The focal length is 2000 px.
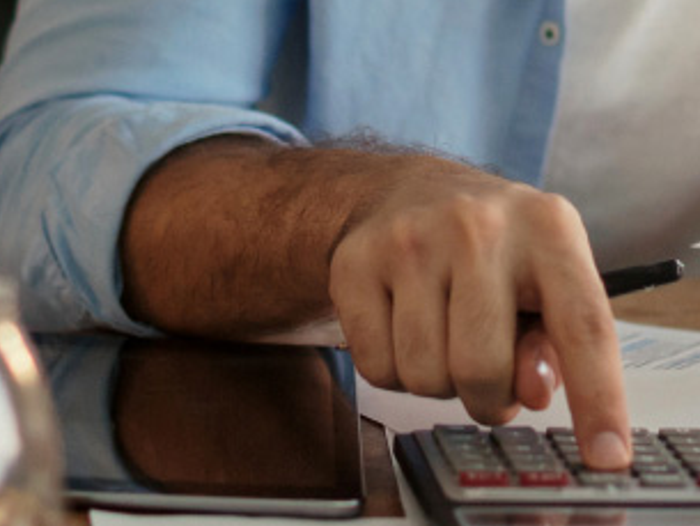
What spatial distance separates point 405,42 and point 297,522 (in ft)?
1.77

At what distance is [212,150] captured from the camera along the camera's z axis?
81 centimetres

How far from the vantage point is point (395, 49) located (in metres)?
1.05

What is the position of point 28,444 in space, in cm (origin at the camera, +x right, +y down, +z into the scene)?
(-6, 3, 36)

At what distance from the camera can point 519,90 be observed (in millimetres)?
1080

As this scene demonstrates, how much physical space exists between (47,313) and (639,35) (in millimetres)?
396

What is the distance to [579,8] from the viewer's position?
108cm

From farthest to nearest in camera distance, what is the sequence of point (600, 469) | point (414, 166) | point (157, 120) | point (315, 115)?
1. point (315, 115)
2. point (157, 120)
3. point (414, 166)
4. point (600, 469)

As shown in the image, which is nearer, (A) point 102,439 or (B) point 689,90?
(A) point 102,439

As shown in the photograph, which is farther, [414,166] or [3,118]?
[3,118]

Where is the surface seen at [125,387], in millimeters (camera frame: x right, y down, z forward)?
(-76, 42, 687)

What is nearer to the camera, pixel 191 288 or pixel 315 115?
pixel 191 288

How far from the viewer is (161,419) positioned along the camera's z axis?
64 centimetres

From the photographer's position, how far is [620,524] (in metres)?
0.49

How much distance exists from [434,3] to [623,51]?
0.39ft

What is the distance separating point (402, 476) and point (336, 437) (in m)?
0.05

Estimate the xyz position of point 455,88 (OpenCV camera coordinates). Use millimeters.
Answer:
(57, -93, 1069)

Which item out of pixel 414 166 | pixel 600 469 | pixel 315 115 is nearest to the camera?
pixel 600 469

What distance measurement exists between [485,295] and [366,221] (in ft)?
0.24

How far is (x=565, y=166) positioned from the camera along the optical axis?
1.11 metres

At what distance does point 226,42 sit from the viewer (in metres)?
0.97

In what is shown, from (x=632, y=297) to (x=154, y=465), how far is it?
15.3 inches

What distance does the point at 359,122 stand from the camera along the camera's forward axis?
107 centimetres
